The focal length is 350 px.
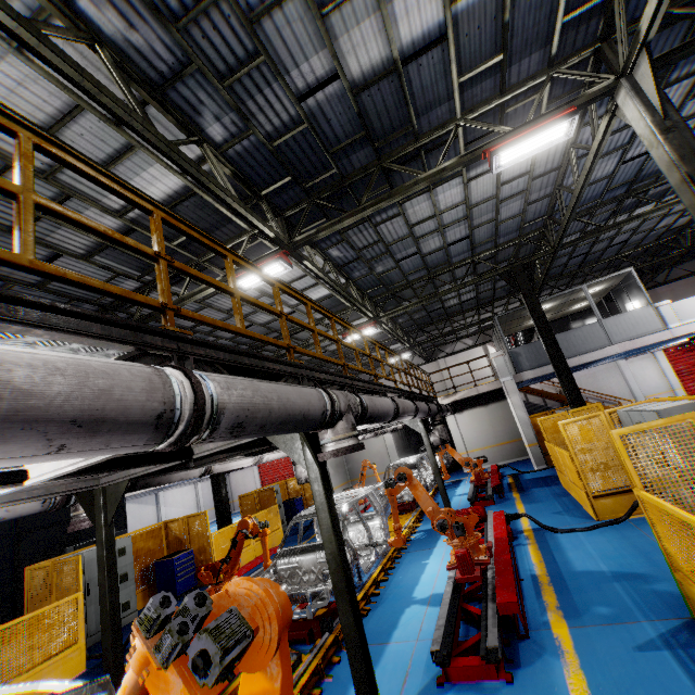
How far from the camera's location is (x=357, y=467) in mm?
22094

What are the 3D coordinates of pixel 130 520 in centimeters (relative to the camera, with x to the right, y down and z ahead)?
(-1579, 1262, 2533)

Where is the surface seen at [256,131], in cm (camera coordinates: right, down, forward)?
(-176, -418, 675)

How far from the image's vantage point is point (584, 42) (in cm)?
686

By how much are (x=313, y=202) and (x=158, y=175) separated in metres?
3.48

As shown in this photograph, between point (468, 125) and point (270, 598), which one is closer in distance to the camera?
point (270, 598)

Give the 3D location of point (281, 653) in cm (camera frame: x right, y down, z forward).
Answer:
(-33, 156, 177)

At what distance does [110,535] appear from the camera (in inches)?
215

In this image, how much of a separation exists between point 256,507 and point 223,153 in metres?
14.0

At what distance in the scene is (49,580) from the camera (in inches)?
328

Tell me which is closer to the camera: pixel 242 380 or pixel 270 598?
pixel 270 598

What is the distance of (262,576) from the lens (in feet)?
21.8

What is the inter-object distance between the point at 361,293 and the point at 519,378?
8.48m

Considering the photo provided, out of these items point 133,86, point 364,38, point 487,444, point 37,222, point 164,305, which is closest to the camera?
point 164,305

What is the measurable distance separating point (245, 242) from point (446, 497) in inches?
384

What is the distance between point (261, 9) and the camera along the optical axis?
502 centimetres

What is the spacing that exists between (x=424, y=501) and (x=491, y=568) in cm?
164

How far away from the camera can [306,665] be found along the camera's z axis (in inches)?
193

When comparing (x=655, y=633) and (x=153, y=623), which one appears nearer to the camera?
(x=153, y=623)

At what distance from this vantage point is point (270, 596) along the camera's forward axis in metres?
1.76

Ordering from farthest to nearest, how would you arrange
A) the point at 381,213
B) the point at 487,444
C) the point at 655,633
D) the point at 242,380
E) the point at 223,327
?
the point at 487,444 > the point at 381,213 > the point at 655,633 > the point at 223,327 > the point at 242,380

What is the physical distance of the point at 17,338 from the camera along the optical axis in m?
2.33

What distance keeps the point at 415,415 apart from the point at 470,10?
7.73 m
